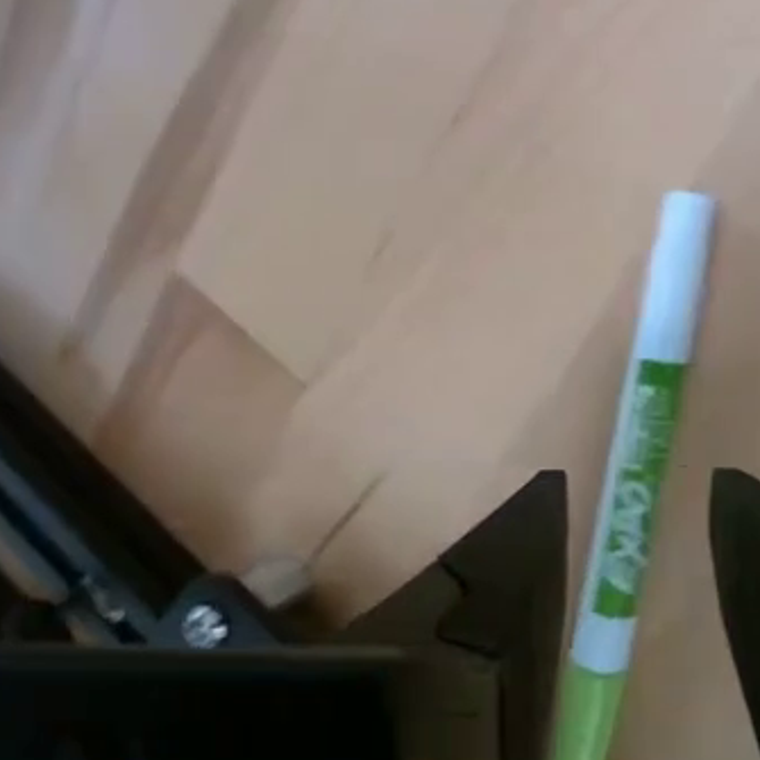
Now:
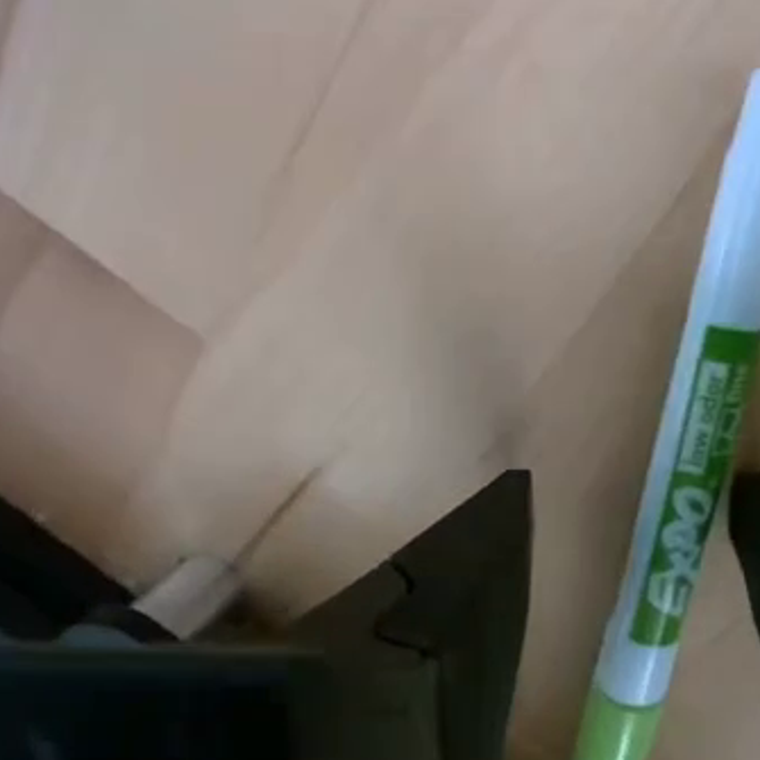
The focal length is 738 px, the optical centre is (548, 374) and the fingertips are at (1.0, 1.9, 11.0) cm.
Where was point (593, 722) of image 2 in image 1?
[567, 686]
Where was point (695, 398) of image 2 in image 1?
[633, 412]
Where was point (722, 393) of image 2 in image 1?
[652, 408]
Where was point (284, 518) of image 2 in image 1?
[345, 527]
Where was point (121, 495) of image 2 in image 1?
[232, 509]
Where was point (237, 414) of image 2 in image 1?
[321, 442]
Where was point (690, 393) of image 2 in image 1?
[631, 410]
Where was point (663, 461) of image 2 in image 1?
[614, 463]
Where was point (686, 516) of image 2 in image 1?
[630, 505]
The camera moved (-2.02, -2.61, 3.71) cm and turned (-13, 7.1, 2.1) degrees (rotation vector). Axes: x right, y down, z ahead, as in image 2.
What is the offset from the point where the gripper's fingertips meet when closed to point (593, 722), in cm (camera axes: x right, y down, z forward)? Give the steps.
Same point in image 1: (567, 686)
Lens distortion: small
Without the rotation = (567, 686) rotated by (13, -7.1, -2.1) degrees = (484, 504)
Shift in y = 504 - 722 = -218 px
Pixels from centre = 504 - 374 = 130 px
Depth = (focal length * move down - pixels from centre * move ahead) / shift = (738 * (-2.61) - 130 * 3.71) / (-218) = (-1926.18 - 482.3) / (-218) = -2408.48 / (-218) = 11.0 cm
Right of the camera = (x - centre x) * depth / focal length = (593 - 548) * 11.0 / 738 = 0.7 cm
Down from the camera = (y - centre y) * depth / focal length = (722 - 374) * 11.0 / 738 = 5.2 cm
Offset = (right, down, depth) - fingertips = (0.7, 5.2, 11.0) - (1.0, 1.9, 11.0) = (-0.3, 3.3, 0.0) cm
Would the fingertips close on that exact spot? no
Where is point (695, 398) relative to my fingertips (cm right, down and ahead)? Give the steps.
Same point in image 1: (633, 412)
Lens distortion: small
Without the rotation = (633, 412) rotated by (13, -7.1, -2.1) degrees = (540, 242)
Shift in y = 242 - 398 = -156 px
Pixels from centre = 242 - 374 = -132 px
Depth = (focal length * move down - pixels from centre * move ahead) / shift = (738 * (-2.61) - (-132) * 3.71) / (-156) = (-1926.18 - (-489.72)) / (-156) = -1436.46 / (-156) = 9.2 cm
Right of the camera = (x - centre x) * depth / focal length = (695 - 548) * 9.2 / 738 = 1.8 cm
Down from the camera = (y - centre y) * depth / focal length = (398 - 374) * 9.2 / 738 = 0.3 cm
Offset = (right, down, depth) - fingertips = (1.8, 0.3, 9.2) - (1.0, 1.9, 11.0) = (0.8, -1.6, -1.8) cm
Would the fingertips close on that exact spot? no
